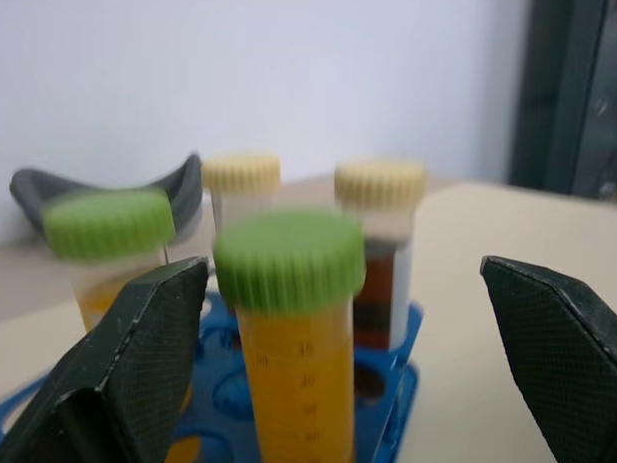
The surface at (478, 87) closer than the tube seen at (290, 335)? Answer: No.
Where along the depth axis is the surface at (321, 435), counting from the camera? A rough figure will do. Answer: 10 cm.
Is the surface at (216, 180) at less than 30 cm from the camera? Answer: Yes.
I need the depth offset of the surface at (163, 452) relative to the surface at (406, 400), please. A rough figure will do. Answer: -12 cm.
